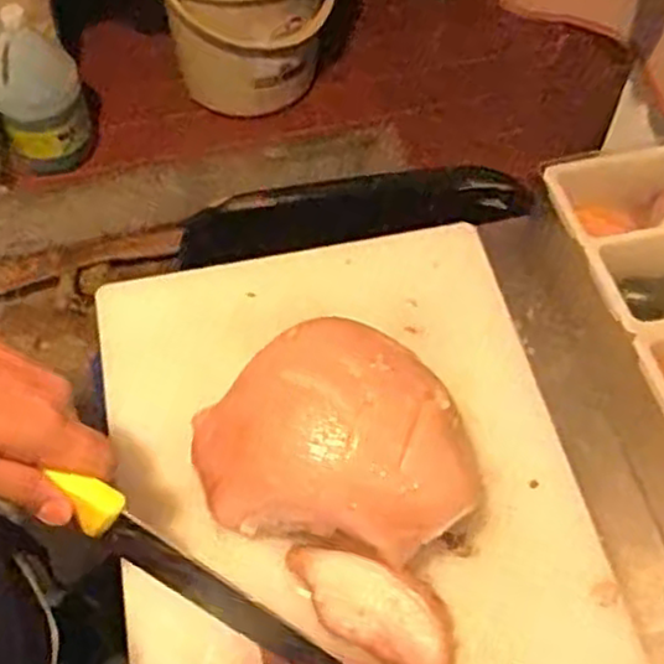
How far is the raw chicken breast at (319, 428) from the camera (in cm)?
53.1
